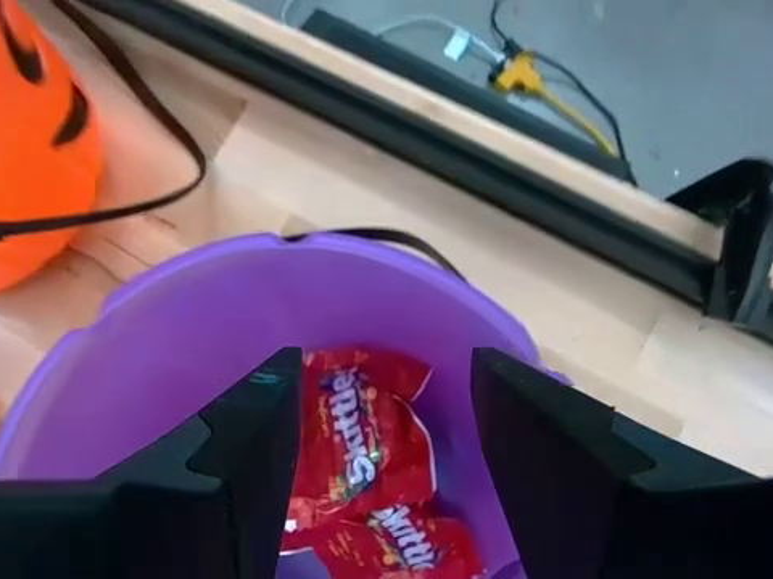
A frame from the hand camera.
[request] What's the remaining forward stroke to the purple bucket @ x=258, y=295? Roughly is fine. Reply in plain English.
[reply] Looking down the gripper's axis, the fingertips are behind the purple bucket @ x=258, y=295 by 6 cm.
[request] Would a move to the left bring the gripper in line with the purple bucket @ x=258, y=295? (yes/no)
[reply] yes
